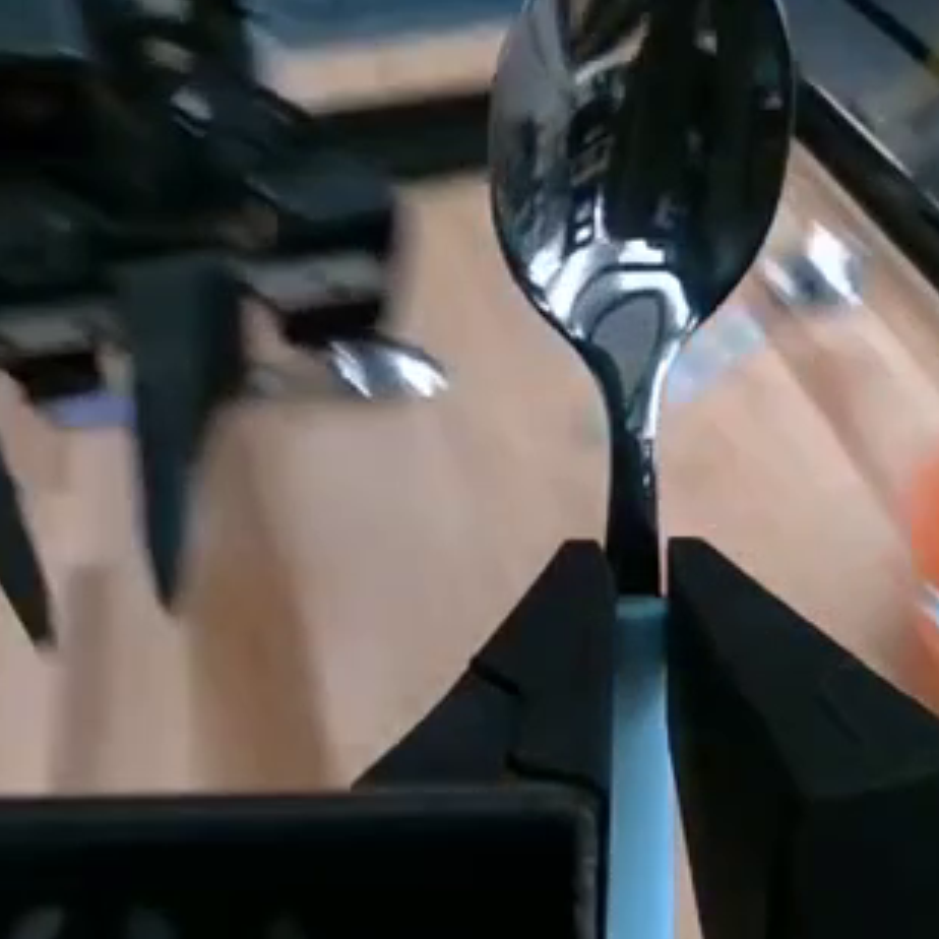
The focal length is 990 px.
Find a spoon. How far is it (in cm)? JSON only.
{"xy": [638, 114], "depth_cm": 11.3}
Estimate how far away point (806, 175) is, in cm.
55.9
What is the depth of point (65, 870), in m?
0.04
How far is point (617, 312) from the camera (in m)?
0.11
